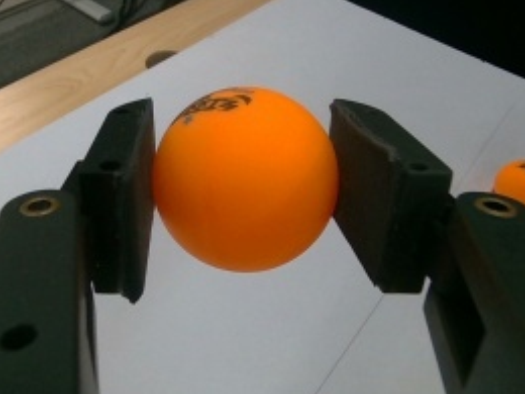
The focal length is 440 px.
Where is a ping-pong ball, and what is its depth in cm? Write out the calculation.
Position in the image: (245, 174)
Endpoints: (164, 219), (327, 138)
Apparent size = √((327 − 164)² + (219 − 138)²) = 182 px
Actual size ≈ 4.3 cm
Depth = focal length × actual size / apparent size = 440 × 4.3 / 182 = 10.4 cm
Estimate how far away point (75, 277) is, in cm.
6.1
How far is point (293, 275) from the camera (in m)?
0.305
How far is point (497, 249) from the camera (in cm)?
6.6
